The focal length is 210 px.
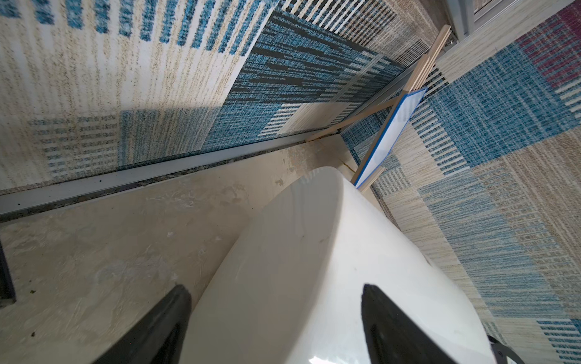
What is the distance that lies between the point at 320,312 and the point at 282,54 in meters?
0.286

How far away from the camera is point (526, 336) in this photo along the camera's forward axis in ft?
2.039

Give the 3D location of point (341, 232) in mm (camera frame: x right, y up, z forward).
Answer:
(31, -30, 135)

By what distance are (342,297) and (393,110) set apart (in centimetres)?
33.5

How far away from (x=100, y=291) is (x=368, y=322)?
0.281 metres

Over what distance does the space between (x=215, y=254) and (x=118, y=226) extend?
0.430 ft

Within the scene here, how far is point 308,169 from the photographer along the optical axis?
0.548m

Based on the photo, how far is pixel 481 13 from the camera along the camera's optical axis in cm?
49.3

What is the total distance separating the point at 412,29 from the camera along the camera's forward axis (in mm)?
415

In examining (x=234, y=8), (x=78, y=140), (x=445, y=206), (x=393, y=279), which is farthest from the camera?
(x=445, y=206)

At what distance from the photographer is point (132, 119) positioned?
0.232 m

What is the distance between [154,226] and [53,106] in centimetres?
16.4

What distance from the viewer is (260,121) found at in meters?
0.417

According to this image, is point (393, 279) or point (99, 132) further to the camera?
point (99, 132)

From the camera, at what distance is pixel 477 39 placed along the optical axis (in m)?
0.526

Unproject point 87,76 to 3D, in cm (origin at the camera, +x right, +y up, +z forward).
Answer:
(-17.5, 8.5, 16.7)

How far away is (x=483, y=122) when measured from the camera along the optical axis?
559 mm

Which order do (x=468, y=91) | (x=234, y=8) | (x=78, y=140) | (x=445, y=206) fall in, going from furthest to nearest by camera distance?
(x=445, y=206)
(x=468, y=91)
(x=78, y=140)
(x=234, y=8)

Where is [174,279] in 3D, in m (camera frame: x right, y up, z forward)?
(-0.155, -0.120, 0.271)

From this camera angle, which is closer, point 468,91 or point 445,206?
point 468,91

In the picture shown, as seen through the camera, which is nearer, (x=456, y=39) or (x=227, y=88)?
(x=227, y=88)

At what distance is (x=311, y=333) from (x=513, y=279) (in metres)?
0.791

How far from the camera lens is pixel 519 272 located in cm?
59.2
